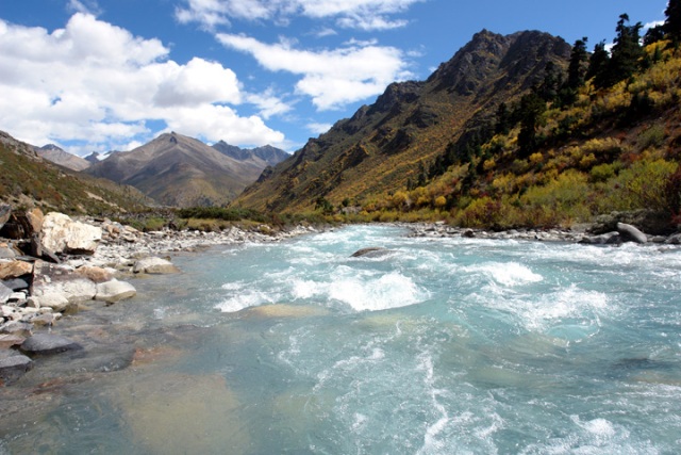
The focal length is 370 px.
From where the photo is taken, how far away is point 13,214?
46.7ft

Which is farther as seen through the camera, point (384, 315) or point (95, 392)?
point (384, 315)

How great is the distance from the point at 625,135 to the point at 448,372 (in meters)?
30.3

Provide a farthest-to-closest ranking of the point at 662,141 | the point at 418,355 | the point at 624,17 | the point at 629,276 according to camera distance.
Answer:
the point at 624,17 → the point at 662,141 → the point at 629,276 → the point at 418,355

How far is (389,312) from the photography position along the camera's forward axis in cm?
854

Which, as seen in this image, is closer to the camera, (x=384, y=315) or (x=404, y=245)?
(x=384, y=315)

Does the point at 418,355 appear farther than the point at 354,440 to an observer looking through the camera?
Yes

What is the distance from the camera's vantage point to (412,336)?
22.9 feet

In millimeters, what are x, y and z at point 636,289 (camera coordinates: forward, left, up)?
(9148, -7336, -1528)

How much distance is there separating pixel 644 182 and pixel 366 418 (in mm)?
20890

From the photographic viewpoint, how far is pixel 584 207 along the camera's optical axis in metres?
22.2

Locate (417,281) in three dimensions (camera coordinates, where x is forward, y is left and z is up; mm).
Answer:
(11242, -2347, -1651)

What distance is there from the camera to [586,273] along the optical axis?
11180 mm

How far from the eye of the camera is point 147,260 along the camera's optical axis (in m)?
14.2

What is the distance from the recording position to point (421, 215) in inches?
1737

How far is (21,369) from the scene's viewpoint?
221 inches

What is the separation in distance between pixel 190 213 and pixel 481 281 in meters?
29.3

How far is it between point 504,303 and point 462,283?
210cm

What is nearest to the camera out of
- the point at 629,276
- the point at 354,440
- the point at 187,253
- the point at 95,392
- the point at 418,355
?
the point at 354,440

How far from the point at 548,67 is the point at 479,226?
46027 mm

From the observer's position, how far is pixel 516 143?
134ft

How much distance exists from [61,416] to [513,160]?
4028 centimetres

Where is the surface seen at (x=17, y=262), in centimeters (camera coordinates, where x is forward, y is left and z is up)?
(951, 831, -90)
